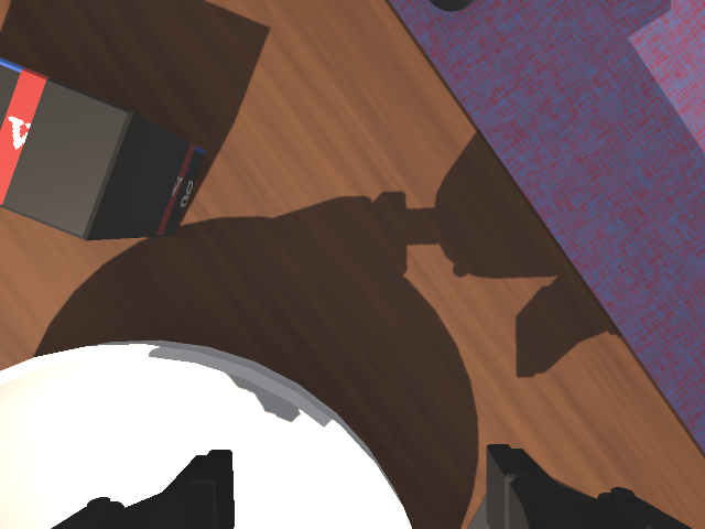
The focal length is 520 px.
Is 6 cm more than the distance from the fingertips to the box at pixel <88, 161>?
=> no
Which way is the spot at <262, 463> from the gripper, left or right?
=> Looks like left.
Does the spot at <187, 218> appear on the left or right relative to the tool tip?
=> Easy: left.
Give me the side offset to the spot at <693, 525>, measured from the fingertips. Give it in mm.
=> About 125 mm right, I think.
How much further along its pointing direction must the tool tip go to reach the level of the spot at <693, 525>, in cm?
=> The spot at <693, 525>: 5.2 cm.
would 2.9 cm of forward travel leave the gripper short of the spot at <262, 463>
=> yes
